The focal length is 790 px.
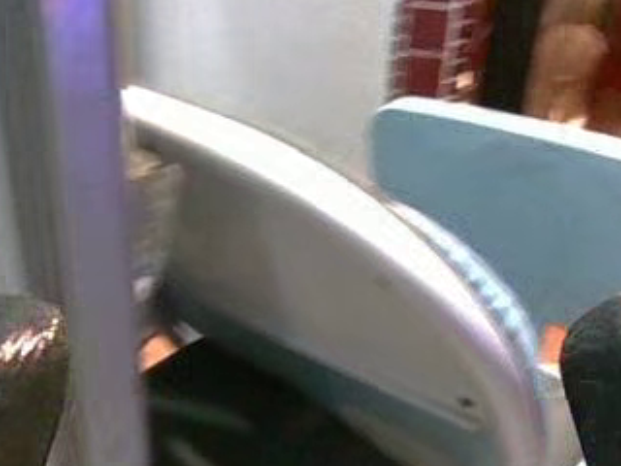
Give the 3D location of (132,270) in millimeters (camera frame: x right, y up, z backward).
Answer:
(-62, -13, -268)

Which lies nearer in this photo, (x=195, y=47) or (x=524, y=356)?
(x=524, y=356)

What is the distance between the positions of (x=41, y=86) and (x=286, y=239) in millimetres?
196

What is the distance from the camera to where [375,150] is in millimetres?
825

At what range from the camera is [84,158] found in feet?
0.798

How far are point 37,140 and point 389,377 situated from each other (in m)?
0.276

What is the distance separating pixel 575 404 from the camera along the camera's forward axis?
10.1 centimetres

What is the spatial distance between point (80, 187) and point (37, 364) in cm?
17.0

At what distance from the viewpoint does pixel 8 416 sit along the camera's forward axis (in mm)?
77

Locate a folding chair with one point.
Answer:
(412,402)

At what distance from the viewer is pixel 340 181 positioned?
0.364 meters

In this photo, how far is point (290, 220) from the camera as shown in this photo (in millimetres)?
392

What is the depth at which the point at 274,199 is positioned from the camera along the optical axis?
38.6 centimetres

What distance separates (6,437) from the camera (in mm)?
77

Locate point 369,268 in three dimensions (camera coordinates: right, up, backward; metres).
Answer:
(0.027, -0.017, -0.374)
